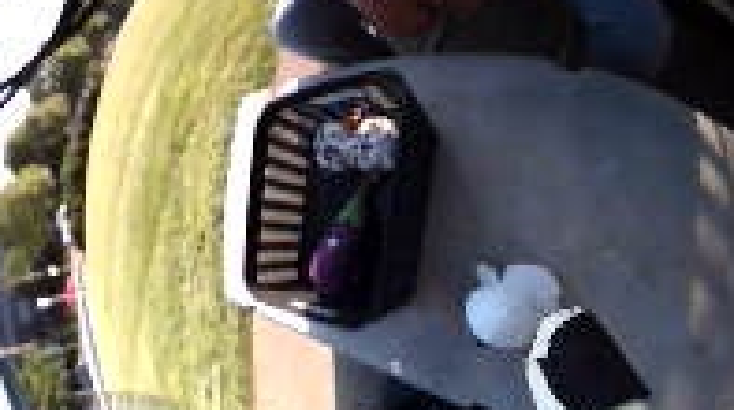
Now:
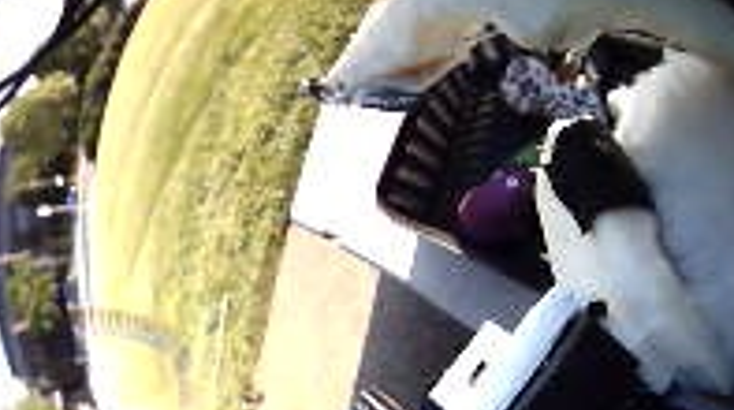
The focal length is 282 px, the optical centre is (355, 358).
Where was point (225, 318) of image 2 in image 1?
[219, 384]
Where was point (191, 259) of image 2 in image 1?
[183, 334]
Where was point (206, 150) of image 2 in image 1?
[176, 234]
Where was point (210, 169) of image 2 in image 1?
[182, 251]
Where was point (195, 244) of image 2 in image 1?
[183, 319]
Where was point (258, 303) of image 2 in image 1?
[244, 366]
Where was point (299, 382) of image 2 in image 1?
out of view
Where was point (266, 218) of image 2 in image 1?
hidden
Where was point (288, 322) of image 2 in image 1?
[270, 378]
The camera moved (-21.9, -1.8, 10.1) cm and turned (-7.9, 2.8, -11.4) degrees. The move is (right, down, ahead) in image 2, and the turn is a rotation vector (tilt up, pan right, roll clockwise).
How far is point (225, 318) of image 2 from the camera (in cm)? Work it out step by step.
In image 1: (219, 384)
Lens distortion: too large to triangulate
Depth by eye ≈ 196.2 cm
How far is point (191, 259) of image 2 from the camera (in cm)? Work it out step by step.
In image 1: (183, 334)
Lens distortion: too large to triangulate
Depth by eye ≈ 213.0 cm
